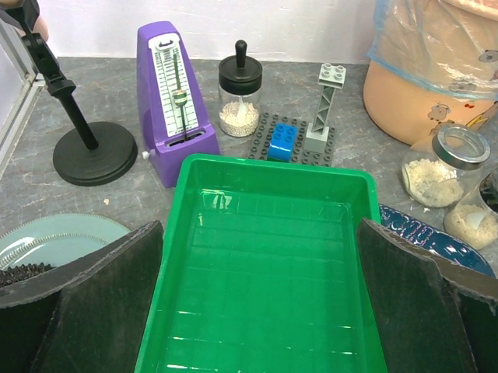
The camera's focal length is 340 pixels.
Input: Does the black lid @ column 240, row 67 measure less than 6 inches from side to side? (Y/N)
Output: Y
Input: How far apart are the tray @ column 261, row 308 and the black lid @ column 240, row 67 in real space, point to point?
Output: about 12.5 inches
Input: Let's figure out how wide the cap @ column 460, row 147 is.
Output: about 2.6 inches
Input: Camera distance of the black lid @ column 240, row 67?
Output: about 18.3 inches
